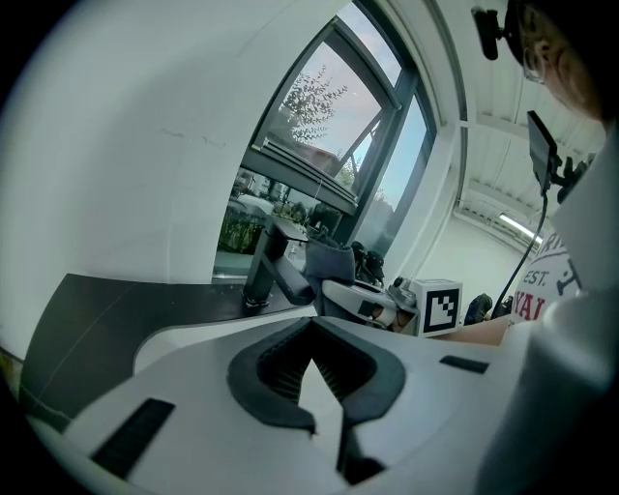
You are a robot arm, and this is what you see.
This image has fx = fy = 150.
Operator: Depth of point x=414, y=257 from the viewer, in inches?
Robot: Its depth is about 65.5 inches.
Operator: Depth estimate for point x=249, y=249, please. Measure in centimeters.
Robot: Looks like 85.4 centimeters.
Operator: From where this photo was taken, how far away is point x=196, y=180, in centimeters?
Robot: Its depth is about 20.3 centimeters.
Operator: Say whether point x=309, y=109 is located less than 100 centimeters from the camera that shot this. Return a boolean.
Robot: true
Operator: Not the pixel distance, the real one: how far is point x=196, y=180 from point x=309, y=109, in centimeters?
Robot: Roughly 63.2 centimeters in a straight line.
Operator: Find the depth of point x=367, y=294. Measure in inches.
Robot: The depth is 6.7 inches.
